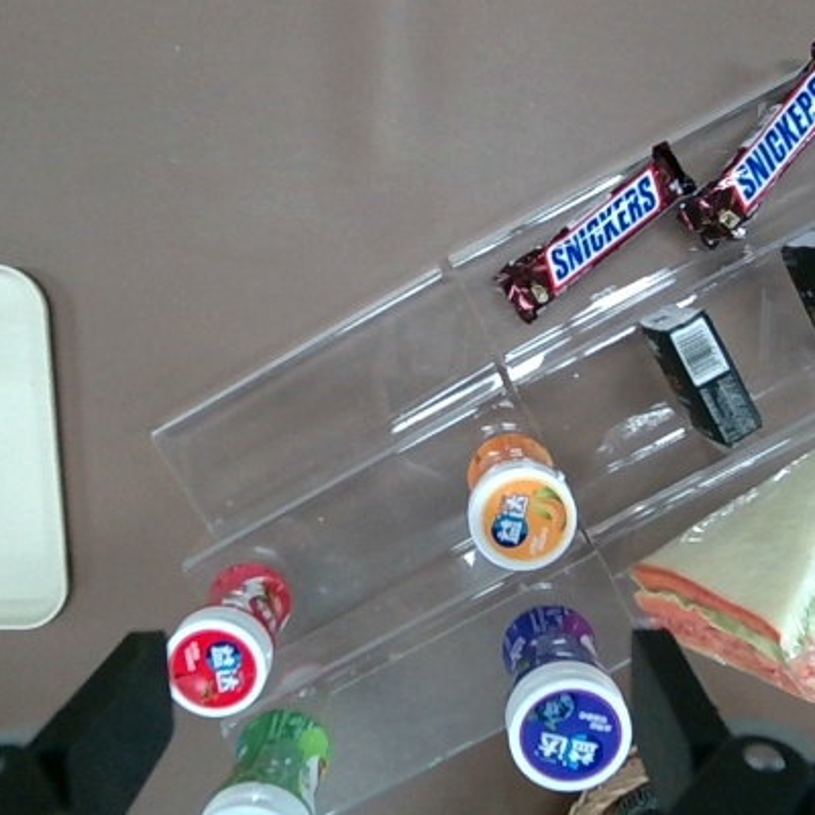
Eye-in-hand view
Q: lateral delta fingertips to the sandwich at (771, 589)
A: 14.4 centimeters right
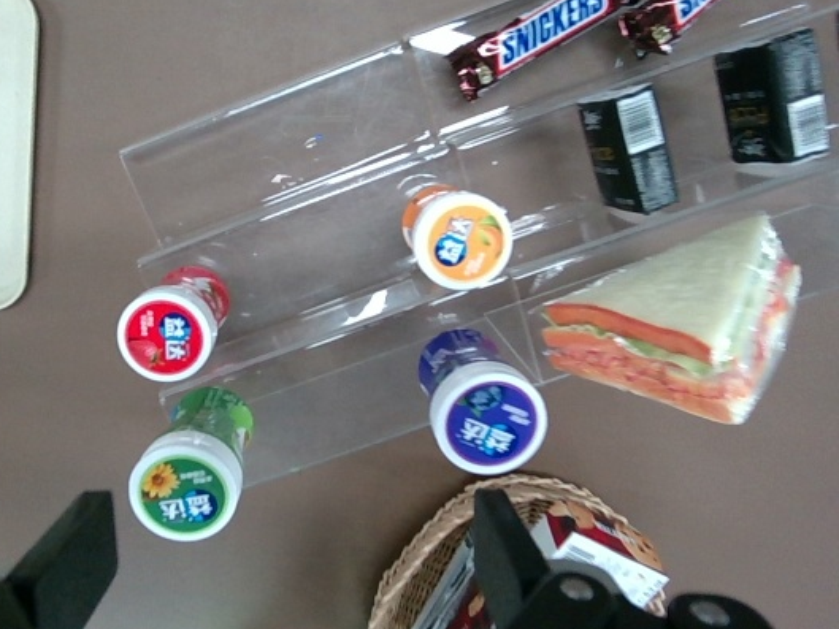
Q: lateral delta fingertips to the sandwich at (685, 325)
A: 17.1 centimeters right
